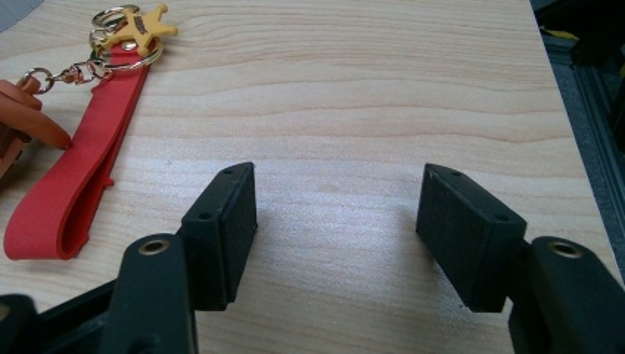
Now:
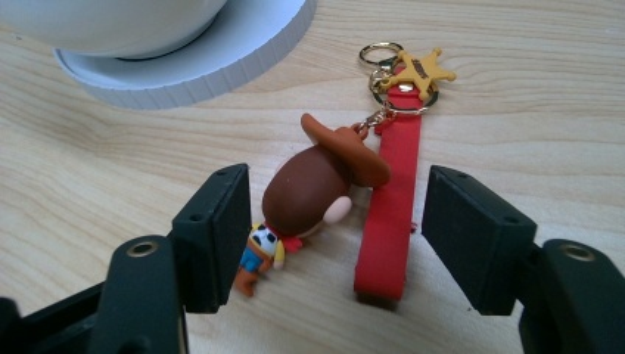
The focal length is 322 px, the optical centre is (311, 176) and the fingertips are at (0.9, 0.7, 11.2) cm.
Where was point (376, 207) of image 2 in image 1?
[58, 166]
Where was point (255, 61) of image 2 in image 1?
out of view
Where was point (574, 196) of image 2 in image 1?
[276, 132]
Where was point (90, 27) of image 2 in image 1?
out of view
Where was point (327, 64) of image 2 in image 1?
[61, 30]
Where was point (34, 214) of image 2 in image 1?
out of view
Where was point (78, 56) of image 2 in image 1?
out of view
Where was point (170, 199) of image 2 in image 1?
out of view
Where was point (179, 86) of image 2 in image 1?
out of view
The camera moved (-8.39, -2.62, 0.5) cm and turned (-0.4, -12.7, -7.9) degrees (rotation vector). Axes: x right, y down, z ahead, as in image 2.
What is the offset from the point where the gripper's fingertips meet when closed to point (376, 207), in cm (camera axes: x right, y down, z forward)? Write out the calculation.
Match in image 1: (58, 166)
Lens distortion: small
Corrected for the turn = (58, 166) rotated by (0.4, 12.7, 7.9) degrees = (161, 139)
Parallax in x = 161 - 376 = -215 px
Pixels from centre = 161 - 311 = -150 px
Depth = (focal length · move right - pixels from centre · move ahead) / parallax = (322 · (-8.39) - (-150) · 0.5) / (-215) = (-2701.58 - (-75)) / (-215) = -2626.58 / (-215) = 12.2 cm
Right of the camera = (x - centre x) · depth / focal length = (376 - 311) · 12.2 / 322 = 2.5 cm
Down from the camera = (y - centre y) · depth / focal length = (207 - 176) · 12.2 / 322 = 1.2 cm
From the fingertips = (right, down, depth) - fingertips = (2.5, 1.2, 12.2) - (0.9, 0.7, 11.2) = (1.6, 0.5, 1.0) cm
Between the fingers? maybe
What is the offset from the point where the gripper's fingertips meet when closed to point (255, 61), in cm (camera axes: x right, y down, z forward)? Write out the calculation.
Match in image 1: out of view, so can't triangulate
Depth ≈ 16.9 cm
Right of the camera = (x - centre x) · depth / focal length = (255 - 311) · 16.9 / 322 = -2.9 cm
Down from the camera = (y - centre y) · depth / focal length = (61 - 176) · 16.9 / 322 = -6.0 cm
From the fingertips = (right, down, depth) - fingertips = (-2.9, -6.0, 16.9) - (0.9, 0.7, 11.2) = (-3.8, -6.7, 5.7) cm
Between the fingers? no
